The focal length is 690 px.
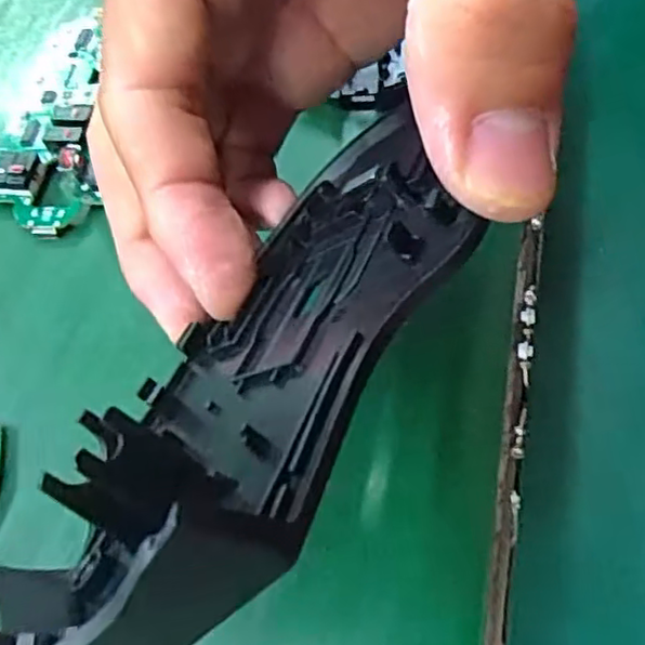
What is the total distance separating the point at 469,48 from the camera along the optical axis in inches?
3.35

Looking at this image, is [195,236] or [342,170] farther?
[342,170]

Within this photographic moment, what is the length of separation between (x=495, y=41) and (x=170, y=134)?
0.220ft

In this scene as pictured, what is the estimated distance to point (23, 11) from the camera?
279 mm

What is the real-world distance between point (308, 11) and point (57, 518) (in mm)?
139

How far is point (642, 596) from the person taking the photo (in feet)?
0.508

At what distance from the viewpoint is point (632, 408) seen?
177 mm

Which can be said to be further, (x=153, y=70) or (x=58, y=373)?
(x=58, y=373)

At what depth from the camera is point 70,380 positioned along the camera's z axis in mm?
201

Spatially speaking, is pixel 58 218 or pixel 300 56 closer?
pixel 300 56

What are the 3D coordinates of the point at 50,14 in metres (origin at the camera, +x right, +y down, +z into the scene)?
(-0.109, -0.124, 0.276)

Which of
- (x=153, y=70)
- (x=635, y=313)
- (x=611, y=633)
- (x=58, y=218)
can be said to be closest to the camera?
(x=153, y=70)

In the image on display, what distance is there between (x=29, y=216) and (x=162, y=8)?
122 mm

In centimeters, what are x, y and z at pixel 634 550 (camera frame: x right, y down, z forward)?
(7.3, 5.2, 16.0)

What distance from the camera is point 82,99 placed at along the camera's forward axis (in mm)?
244

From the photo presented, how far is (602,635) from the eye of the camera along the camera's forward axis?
15.4 cm

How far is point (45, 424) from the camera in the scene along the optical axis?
0.196 metres

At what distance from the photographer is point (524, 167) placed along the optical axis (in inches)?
3.54

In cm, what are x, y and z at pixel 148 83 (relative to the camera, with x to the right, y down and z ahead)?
(-3.2, -4.4, 12.5)

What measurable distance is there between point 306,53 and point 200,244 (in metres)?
0.067

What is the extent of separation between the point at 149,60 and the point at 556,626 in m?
0.147

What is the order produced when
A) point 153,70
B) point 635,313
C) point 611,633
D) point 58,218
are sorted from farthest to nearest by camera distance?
point 58,218 > point 635,313 > point 611,633 > point 153,70
